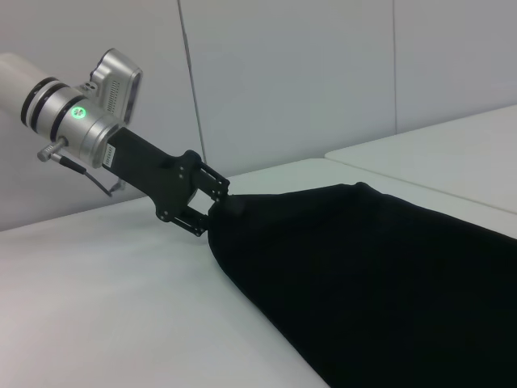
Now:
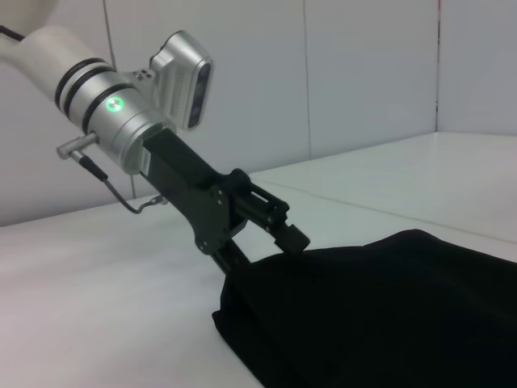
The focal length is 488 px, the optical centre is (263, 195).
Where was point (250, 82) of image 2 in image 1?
[329, 52]
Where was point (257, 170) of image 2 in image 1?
[336, 148]
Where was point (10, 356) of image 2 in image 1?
[72, 369]
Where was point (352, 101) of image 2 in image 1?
[445, 66]
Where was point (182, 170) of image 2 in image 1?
moved
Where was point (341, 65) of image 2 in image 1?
[433, 26]
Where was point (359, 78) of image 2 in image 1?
[454, 39]
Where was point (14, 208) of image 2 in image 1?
[93, 192]
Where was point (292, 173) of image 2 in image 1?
[375, 151]
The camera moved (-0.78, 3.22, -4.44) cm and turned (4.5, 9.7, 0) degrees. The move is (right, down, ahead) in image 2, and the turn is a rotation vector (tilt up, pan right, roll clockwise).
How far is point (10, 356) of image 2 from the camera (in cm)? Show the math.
Same point in image 1: (72, 369)
Lens distortion: small
Corrected for the turn = (72, 369) rotated by (-4.5, -9.7, 0) degrees = (-40, 432)
Shift in y = 432 - 356 = 76 px
Pixels from centre = 432 - 195 = 237 px
Depth = (focal length * move down - pixels from centre * move ahead) / shift = (488 * 3.22 - 237 * (-4.44)) / 76 = (1571.36 - (-1052.28)) / 76 = 2623.64 / 76 = 34.5 cm
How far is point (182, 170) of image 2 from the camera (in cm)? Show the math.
Same point in image 1: it moved, so can't triangulate
Depth by eye ~ 39.3 cm
